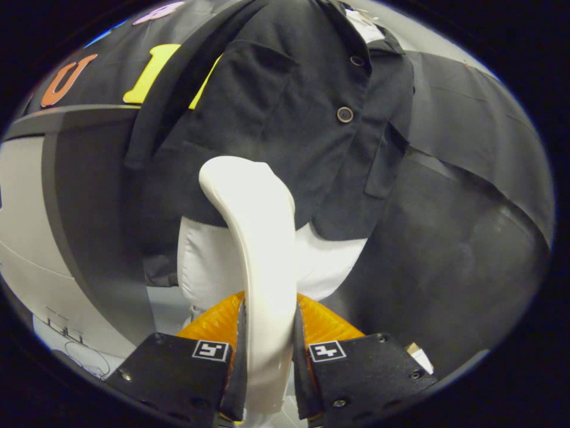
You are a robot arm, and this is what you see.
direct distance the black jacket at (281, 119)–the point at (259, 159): 5.3 cm
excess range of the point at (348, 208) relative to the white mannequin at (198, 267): 7.9 cm
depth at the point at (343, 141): 21.3 cm
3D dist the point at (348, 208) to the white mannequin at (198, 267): 22.2 cm
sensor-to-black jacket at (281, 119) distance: 16.9 cm
